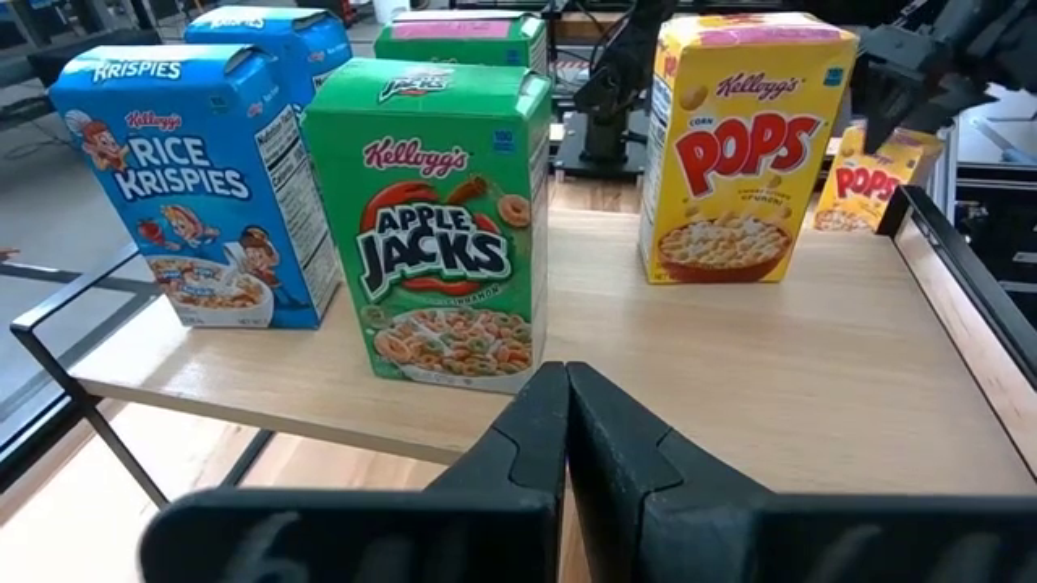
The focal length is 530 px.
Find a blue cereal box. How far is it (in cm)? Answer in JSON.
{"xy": [179, 114], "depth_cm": 19.4}
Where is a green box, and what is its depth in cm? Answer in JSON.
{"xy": [426, 130], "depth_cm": 16.1}
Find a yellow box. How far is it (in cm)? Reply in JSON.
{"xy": [754, 70], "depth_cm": 21.5}
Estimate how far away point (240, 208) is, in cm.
21.9
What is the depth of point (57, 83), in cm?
19.1
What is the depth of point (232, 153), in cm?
20.3
